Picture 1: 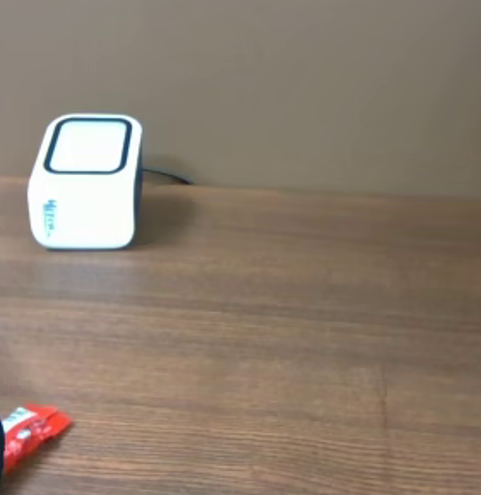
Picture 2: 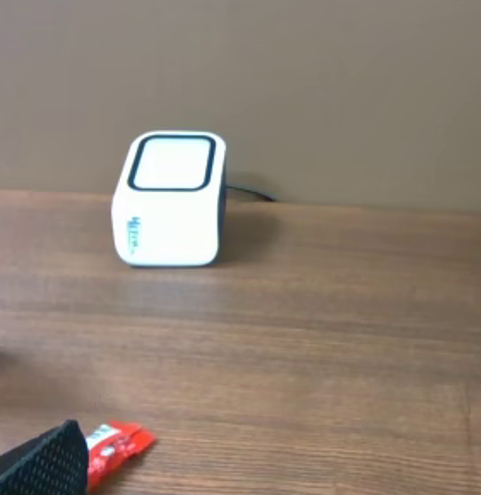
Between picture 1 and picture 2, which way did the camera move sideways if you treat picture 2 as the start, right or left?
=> right
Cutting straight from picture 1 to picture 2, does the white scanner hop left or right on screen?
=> right
